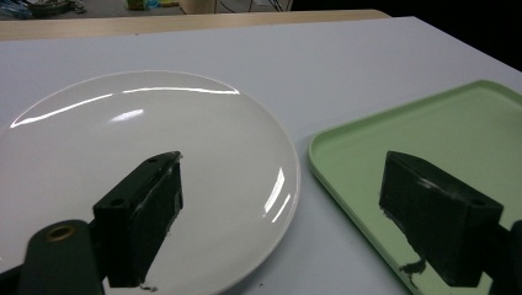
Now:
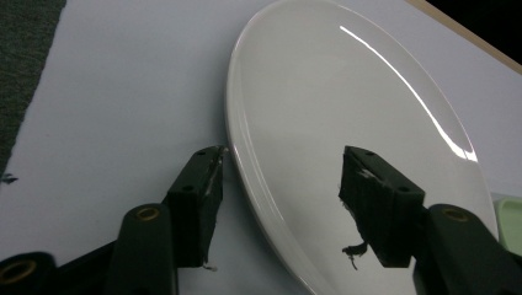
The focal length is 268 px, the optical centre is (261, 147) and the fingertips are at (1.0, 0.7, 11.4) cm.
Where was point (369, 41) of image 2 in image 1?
[161, 83]
